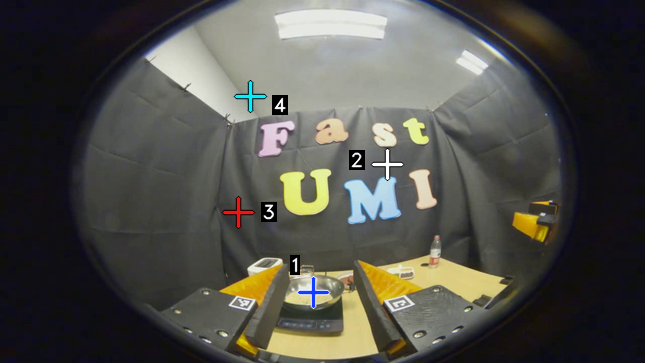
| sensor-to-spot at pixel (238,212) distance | 1033 millimeters |
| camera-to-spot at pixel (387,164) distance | 1124 millimeters |
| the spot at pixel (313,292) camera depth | 572 millimeters |
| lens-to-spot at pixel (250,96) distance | 2156 millimeters |
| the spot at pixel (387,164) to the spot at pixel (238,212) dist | 1163 millimeters |
